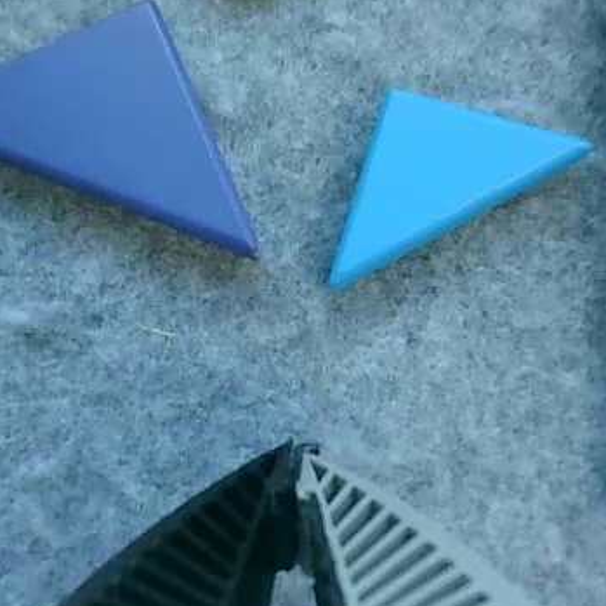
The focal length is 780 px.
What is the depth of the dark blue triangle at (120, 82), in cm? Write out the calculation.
Real size ≈ 3.3 cm
Edge pixels: (80, 187), (152, 3)
Size in pixels = sqrt((152 - 80)^2 + (187 - 3)^2) = 198 px
Depth = focal length * real size / size in pixels = 780 * 3.3 / 198 = 13.0 cm
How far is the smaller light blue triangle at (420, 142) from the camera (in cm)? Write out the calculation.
Real size ≈ 2.4 cm
Edge pixels: (392, 90), (463, 222)
Size in pixels = sqrt((463 - 392)^2 + (222 - 90)^2) = 150 px
Depth = focal length * real size / size in pixels = 780 * 2.4 / 150 = 12.5 cm
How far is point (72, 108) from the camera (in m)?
0.131
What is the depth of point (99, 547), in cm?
13.4
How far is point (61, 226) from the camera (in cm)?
13.9
